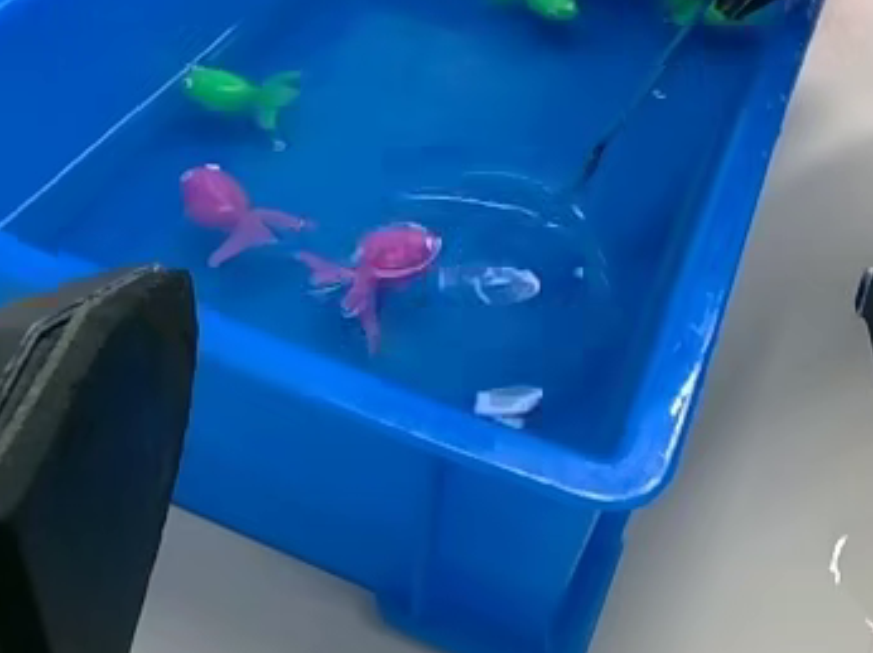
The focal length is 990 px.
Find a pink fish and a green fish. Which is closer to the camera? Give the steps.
Pink fish: pixel (397, 253), depth ≈ 26.6 cm
Green fish: pixel (218, 89), depth ≈ 30.1 cm
Compare the depths: 26.6 < 30.1
Closer: pink fish
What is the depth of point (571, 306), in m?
0.27
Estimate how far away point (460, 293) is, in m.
0.27
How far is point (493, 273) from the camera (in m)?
0.28
